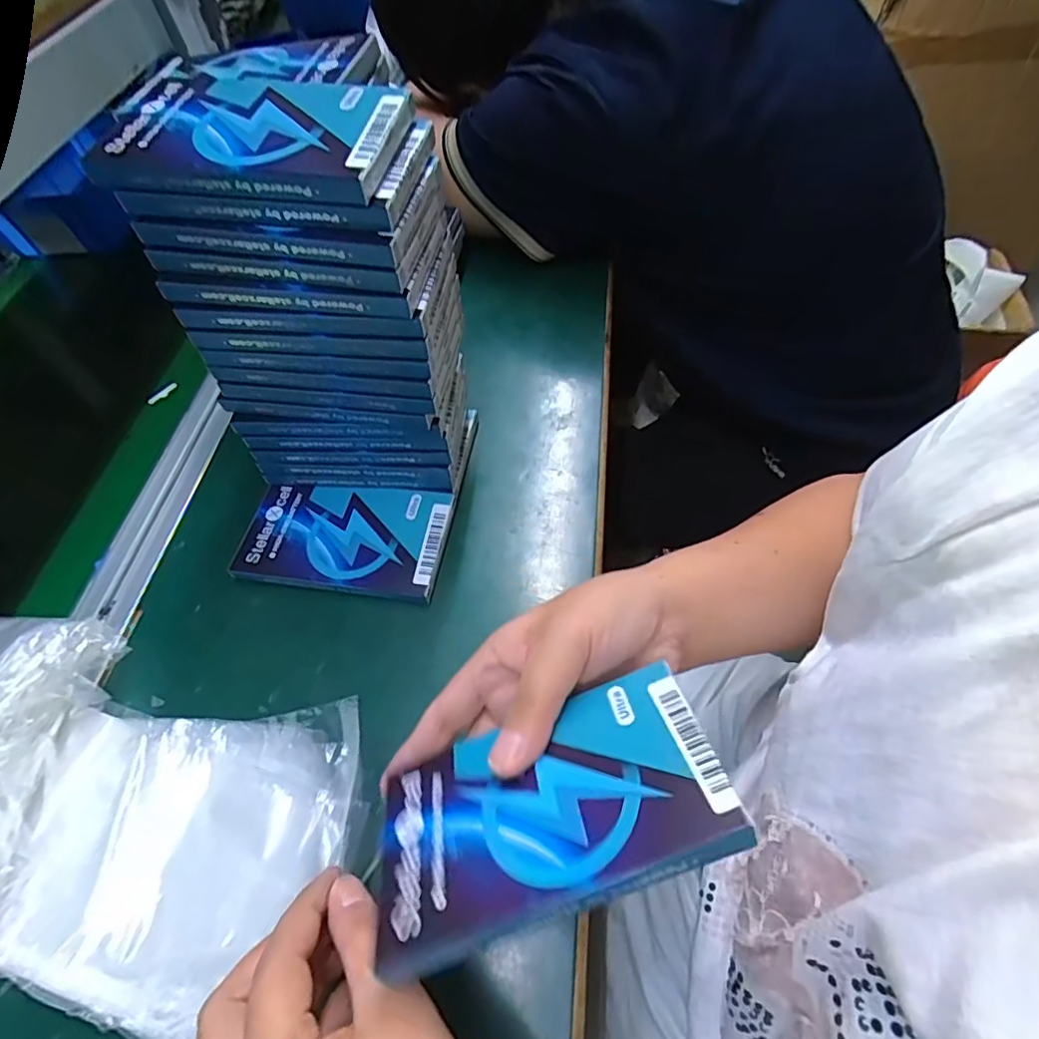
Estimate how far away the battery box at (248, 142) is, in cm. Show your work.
Edge pixels: (109, 129), (397, 148)
True span ≈ 13.4 cm
Span in pixels = √((397 - 109)² + (148 - 129)²) = 289 px
Focal length ≈ 570 px
Depth = focal length × true span / span in pixels = 570 × 13.4 / 289 = 26.4 cm
